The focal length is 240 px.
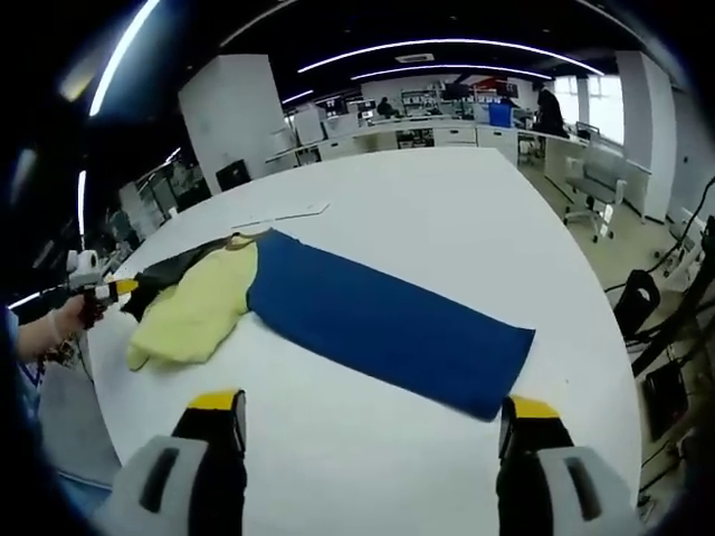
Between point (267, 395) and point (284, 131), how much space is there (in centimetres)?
276.3

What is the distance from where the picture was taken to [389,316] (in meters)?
0.221

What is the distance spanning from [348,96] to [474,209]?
6057 mm

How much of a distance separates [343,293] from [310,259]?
0.321 feet

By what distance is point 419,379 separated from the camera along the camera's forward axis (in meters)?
0.167

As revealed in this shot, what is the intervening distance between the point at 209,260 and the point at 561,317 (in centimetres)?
59.0

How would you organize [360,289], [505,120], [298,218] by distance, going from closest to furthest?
[360,289], [298,218], [505,120]

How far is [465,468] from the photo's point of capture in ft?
0.361

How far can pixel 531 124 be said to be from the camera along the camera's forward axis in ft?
4.627

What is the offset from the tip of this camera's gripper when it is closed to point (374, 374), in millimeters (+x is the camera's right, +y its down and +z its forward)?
(-7, 16, 52)

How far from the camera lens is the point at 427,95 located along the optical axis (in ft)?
13.913

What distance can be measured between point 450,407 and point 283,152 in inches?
109.90

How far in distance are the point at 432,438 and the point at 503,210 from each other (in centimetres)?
36.3

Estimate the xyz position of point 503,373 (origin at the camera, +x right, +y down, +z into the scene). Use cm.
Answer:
(10.2, 6.7, 15.1)

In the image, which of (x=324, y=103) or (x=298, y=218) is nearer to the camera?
(x=298, y=218)

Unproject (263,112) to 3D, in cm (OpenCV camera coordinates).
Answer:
(-142.3, -233.0, 229.0)

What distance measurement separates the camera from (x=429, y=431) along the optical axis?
0.137 metres

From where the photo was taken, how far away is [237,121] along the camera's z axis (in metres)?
2.068

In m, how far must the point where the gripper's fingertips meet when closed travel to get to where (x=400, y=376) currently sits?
0.049

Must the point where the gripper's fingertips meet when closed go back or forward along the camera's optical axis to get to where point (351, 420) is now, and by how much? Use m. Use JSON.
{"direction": "forward", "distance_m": 0.027}

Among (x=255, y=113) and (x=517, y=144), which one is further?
(x=255, y=113)

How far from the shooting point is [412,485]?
0.110 meters

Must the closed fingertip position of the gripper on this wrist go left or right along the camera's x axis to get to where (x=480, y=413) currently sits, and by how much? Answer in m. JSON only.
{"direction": "right", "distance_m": 0.067}

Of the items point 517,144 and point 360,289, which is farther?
point 517,144

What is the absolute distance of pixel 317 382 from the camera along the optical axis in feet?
0.604

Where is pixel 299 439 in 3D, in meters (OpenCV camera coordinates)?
(-0.053, 0.117, 0.147)

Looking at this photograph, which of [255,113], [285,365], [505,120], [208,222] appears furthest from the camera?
[255,113]
